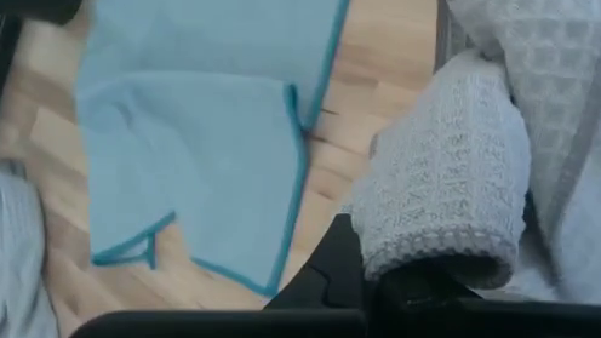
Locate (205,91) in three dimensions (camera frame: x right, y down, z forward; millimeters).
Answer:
(-75, -62, 313)

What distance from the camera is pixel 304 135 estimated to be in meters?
0.287

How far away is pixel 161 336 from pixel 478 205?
0.066 meters

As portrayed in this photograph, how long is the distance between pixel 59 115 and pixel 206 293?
0.298 meters

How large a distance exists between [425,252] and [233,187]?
252 mm

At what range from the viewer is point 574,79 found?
110mm

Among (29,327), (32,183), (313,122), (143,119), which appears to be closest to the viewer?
(313,122)

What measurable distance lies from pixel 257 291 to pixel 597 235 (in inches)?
8.47

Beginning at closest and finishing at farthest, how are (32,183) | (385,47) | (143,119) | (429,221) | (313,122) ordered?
(429,221) < (385,47) < (313,122) < (143,119) < (32,183)

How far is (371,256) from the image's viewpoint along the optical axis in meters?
0.080

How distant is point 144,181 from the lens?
0.371 metres

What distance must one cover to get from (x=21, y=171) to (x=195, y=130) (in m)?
0.302

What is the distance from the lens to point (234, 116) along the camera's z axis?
0.314 metres

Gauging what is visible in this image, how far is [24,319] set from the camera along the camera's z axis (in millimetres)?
415

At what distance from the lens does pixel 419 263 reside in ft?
0.244

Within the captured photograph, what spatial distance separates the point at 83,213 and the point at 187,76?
21.0 centimetres

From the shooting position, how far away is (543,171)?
11.2 cm

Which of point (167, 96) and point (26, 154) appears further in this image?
point (26, 154)

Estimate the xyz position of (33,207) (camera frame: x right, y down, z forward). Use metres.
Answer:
(-0.302, 0.044, 0.450)

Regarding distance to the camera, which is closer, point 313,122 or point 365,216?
point 365,216

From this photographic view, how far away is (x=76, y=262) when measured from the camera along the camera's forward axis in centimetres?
41.5

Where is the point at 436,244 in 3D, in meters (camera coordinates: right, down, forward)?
(0.027, 0.015, 0.076)

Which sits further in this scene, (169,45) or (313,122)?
(169,45)
